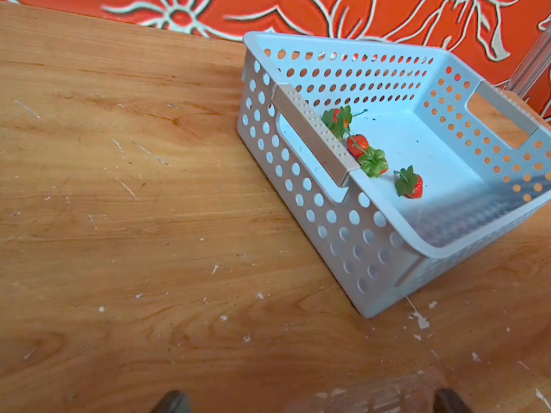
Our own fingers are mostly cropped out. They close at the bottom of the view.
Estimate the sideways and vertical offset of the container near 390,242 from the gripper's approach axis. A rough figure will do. Right: 4 cm and down: 2 cm.
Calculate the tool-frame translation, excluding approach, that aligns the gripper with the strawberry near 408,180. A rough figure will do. Right: 9 cm and down: 5 cm.
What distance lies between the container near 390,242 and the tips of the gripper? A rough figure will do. 12 cm.
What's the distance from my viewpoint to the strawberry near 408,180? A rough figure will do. 35 cm.
